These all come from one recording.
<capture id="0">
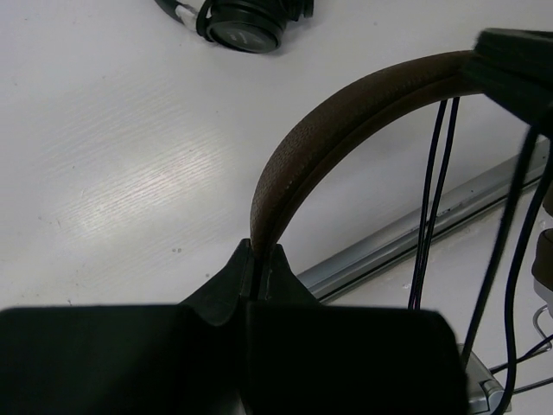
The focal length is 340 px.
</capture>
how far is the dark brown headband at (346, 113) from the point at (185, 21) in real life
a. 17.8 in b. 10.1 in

b.

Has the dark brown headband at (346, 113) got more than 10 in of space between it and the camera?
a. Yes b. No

b.

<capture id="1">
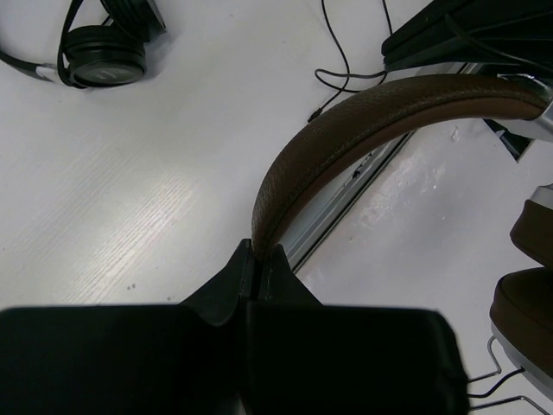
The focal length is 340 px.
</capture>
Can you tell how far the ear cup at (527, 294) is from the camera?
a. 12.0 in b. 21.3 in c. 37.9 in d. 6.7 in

d.

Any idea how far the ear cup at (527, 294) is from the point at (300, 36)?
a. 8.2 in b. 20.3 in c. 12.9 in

c.

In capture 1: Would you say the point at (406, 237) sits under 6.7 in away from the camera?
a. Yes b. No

b.

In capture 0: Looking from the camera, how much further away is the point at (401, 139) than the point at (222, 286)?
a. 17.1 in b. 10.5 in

b.

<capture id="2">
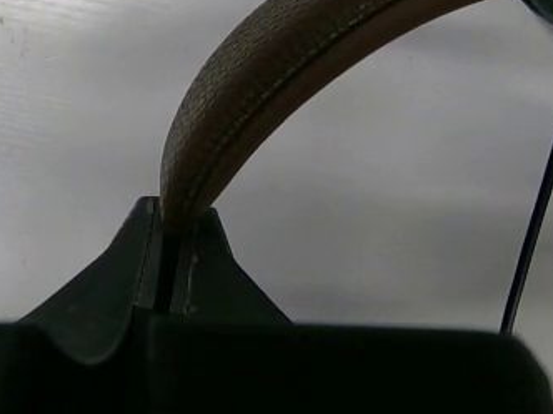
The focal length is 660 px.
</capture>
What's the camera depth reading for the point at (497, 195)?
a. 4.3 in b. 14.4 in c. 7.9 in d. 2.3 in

b.

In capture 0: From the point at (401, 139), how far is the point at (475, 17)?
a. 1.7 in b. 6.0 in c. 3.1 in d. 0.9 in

b.

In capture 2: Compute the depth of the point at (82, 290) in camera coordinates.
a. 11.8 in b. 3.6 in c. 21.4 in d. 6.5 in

b.

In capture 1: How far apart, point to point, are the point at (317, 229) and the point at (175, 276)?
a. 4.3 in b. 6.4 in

b.

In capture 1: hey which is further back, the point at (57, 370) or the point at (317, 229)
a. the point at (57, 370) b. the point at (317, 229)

b.

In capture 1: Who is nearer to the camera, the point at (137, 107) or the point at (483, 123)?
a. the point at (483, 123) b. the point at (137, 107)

b.

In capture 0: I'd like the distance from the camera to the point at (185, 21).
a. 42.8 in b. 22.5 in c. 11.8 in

c.

